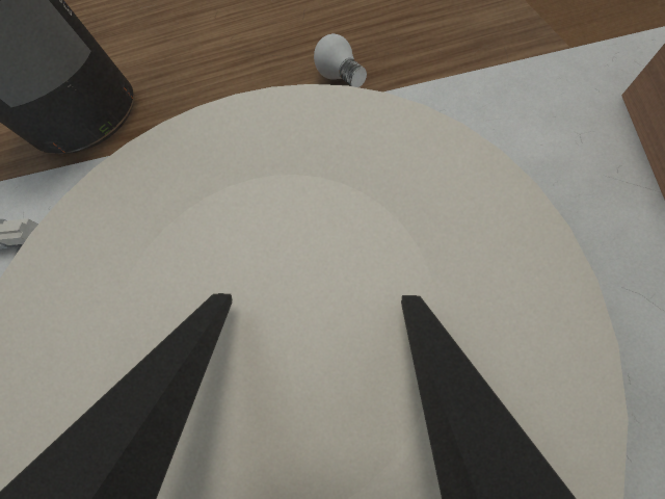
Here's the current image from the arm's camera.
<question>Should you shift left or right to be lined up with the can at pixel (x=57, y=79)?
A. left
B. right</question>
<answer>A</answer>
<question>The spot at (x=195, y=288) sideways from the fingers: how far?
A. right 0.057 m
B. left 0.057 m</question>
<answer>B</answer>
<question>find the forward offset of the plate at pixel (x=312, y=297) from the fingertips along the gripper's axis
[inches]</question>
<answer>0.2 in</answer>
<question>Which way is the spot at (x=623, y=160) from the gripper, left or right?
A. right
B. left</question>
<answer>A</answer>
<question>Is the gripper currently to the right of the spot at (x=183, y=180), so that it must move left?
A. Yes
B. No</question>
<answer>A</answer>
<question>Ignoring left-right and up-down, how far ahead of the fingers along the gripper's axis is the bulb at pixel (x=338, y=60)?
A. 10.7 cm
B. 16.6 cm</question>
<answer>A</answer>
